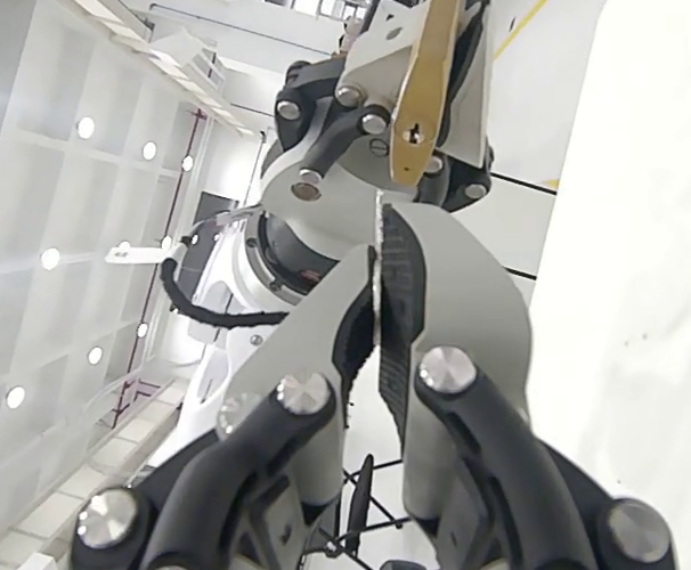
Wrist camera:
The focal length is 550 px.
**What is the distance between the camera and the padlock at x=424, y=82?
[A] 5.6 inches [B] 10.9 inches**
A

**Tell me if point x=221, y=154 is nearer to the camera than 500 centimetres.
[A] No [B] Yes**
A

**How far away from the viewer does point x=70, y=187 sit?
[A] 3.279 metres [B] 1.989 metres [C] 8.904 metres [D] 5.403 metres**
D

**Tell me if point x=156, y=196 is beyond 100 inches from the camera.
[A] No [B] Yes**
B

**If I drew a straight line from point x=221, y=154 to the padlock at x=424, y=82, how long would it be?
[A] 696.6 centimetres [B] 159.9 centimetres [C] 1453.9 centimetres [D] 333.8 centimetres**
A

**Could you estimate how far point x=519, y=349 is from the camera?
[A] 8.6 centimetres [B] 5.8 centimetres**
A

